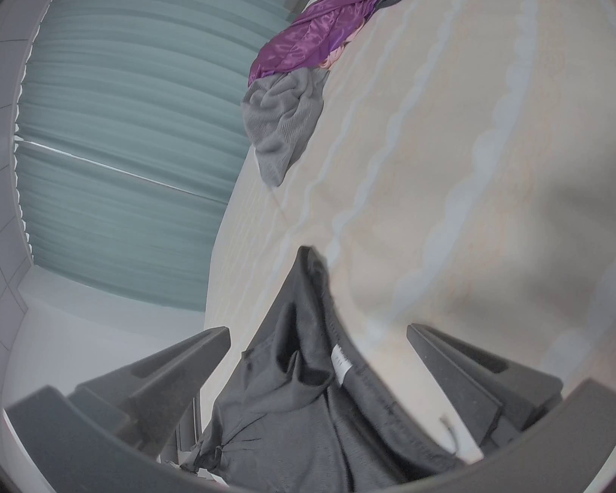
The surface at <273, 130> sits 28.1 cm from the camera.
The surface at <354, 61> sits 20.6 cm from the camera.
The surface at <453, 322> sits 7.4 cm from the camera.
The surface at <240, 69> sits 100.4 cm from the camera.
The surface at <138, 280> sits 179.4 cm from the camera.
